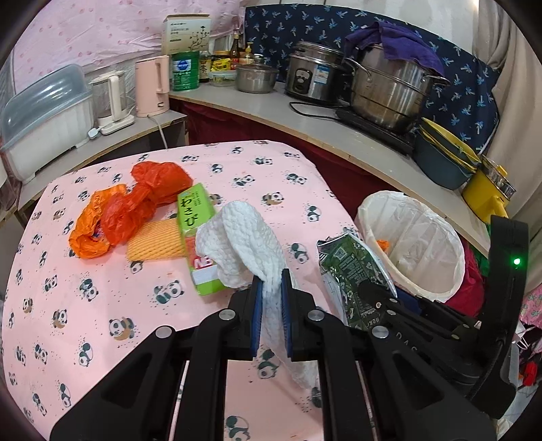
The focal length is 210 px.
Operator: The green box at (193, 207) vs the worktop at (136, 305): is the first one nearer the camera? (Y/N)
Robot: N
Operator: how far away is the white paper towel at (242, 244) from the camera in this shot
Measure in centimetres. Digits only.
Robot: 12.5
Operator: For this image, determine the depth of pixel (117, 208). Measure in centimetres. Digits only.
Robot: 21.0
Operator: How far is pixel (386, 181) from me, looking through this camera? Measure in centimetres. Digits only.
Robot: 42.0
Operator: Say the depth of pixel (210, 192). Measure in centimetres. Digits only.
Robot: 33.5
